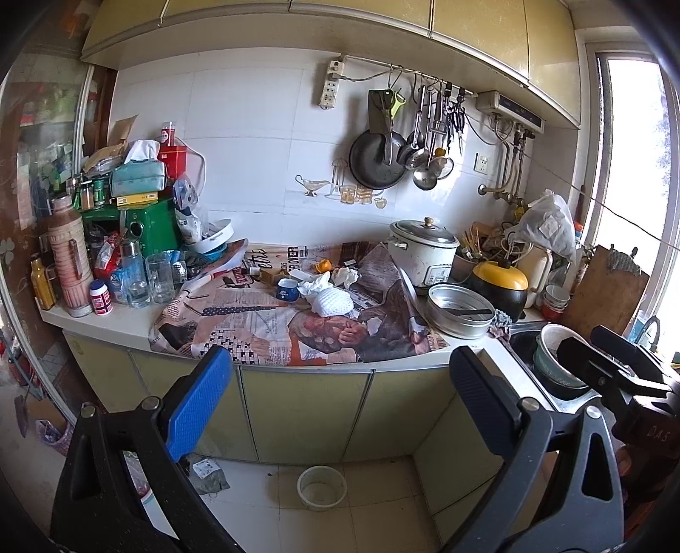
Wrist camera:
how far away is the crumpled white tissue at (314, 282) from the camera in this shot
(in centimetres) 77.3 centimetres
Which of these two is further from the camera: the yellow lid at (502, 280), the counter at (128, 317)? the yellow lid
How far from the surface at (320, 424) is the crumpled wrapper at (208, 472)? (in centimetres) 58.4 centimetres
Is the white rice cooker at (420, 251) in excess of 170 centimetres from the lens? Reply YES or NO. NO
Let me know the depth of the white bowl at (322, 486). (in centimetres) 78.1 centimetres
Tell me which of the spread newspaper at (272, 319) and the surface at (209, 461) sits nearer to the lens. the spread newspaper at (272, 319)
